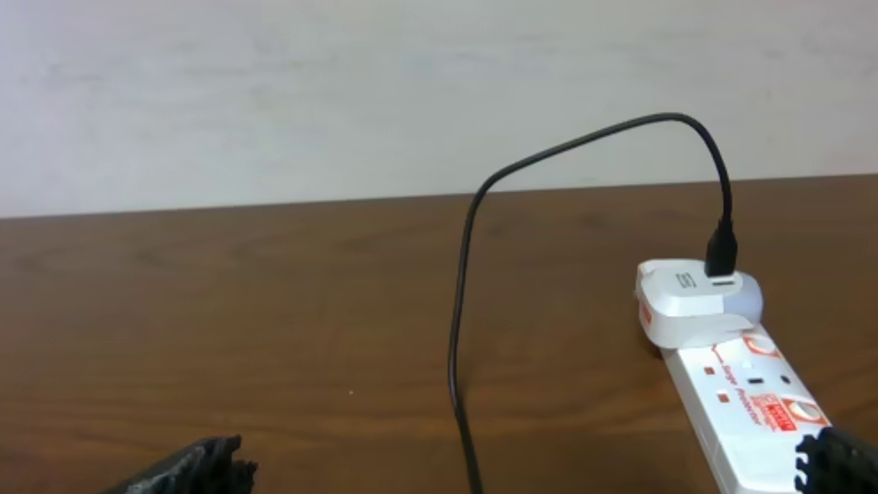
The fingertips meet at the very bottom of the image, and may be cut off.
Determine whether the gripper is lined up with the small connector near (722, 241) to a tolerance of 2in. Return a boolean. False
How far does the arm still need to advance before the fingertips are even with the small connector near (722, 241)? 24.2cm along the approach axis.
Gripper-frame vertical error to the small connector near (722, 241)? It's 4.6cm down in the gripper's frame.
